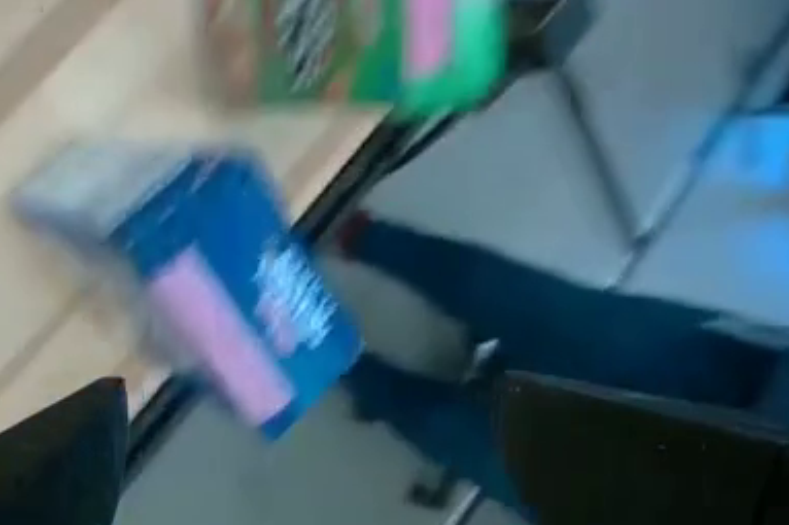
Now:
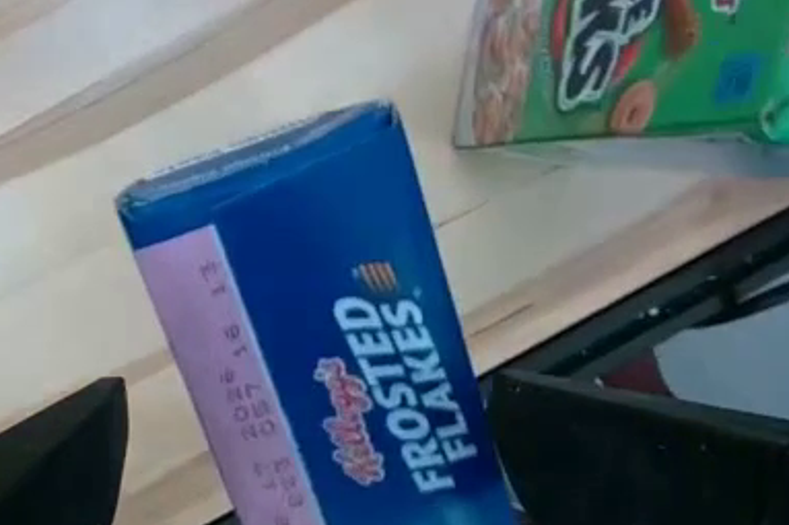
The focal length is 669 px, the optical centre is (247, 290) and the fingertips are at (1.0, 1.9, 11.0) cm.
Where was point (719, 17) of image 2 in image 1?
[370, 40]
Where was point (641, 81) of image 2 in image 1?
[338, 72]
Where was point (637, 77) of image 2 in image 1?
[334, 69]
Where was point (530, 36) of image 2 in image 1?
[244, 35]
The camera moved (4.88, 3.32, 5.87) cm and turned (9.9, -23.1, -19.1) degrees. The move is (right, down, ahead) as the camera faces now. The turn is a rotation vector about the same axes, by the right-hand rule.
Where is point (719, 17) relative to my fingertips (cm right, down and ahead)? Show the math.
Same point in image 1: (370, 40)
Lens distortion: small
Without the rotation = (370, 40) rotated by (-9.9, 23.1, 19.1) degrees = (745, 239)
Shift in y = 239 - 17 = 222 px
Pixels from centre = 239 - 290 = -51 px
Depth = (focal length * move down - pixels from centre * move ahead) / shift = (669 * 3.32 - (-51) * 5.87) / 222 = (2221.08 - (-299.37)) / 222 = 2520.45 / 222 = 11.4 cm
Right of the camera: about 8.2 cm
Down from the camera: about -4.7 cm
Offset = (right, down, depth) - fingertips = (8.2, -4.7, 11.4) - (1.0, 1.9, 11.0) = (7.2, -6.6, 0.4) cm
Between the fingers? no
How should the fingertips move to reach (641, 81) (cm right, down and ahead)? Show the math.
Same point in image 1: (338, 72)
Lens distortion: small
Without the rotation = (338, 72) rotated by (-9.9, 23.1, 19.1) degrees = (692, 263)
Shift in y = 263 - 81 = 182 px
Pixels from centre = 263 - 290 = -27 px
Depth = (focal length * move down - pixels from centre * move ahead) / shift = (669 * 3.32 - (-27) * 5.87) / 182 = (2221.08 - (-158.49)) / 182 = 2379.57 / 182 = 13.1 cm
Right of the camera = (x - centre x) * depth / focal length = (641 - 247) * 13.1 / 669 = 7.7 cm
Down from the camera = (y - centre y) * depth / focal length = (81 - 290) * 13.1 / 669 = -4.1 cm
Offset = (right, down, depth) - fingertips = (7.7, -4.1, 13.1) - (1.0, 1.9, 11.0) = (6.7, -6.0, 2.1) cm
Between the fingers? no
